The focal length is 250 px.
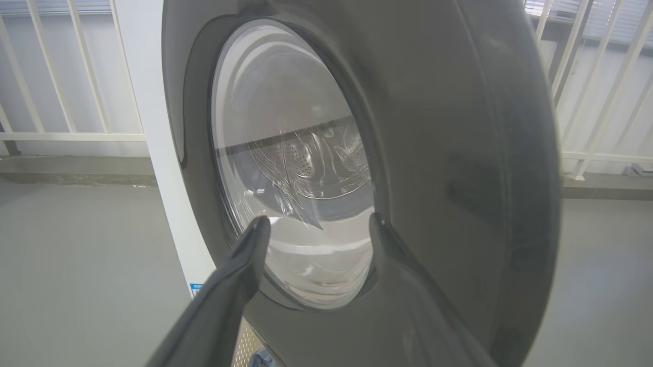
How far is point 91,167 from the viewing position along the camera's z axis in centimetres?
127.4

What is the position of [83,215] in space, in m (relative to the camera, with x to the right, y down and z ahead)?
(-0.992, 0.154, 1.006)

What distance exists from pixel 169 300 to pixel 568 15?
185.7 cm

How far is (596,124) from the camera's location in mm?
1221

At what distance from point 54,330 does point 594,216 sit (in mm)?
1977

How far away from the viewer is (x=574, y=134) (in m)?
1.259

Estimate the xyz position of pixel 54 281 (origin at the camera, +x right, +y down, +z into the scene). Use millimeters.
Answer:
(-778, 299, 689)

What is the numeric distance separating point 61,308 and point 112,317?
15.5 cm

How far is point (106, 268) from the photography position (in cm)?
74.8

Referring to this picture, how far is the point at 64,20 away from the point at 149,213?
914 mm

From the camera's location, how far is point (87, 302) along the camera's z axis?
636 mm

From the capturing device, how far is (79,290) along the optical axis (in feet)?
2.199

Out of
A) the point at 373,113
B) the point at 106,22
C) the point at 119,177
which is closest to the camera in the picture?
the point at 373,113

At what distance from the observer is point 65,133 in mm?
1223

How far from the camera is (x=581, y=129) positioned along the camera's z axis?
1.245 meters

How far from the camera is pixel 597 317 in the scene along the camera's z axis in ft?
2.087

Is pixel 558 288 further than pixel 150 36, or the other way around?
pixel 558 288

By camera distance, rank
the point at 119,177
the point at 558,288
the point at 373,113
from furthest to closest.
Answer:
the point at 119,177
the point at 558,288
the point at 373,113

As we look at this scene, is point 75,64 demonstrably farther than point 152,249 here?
Yes

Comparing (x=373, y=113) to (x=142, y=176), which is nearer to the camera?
(x=373, y=113)

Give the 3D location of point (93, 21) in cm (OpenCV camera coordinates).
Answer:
(-99.0, -67.1, 102.3)

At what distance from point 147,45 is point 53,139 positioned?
142.5 centimetres

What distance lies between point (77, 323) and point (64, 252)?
35.6cm
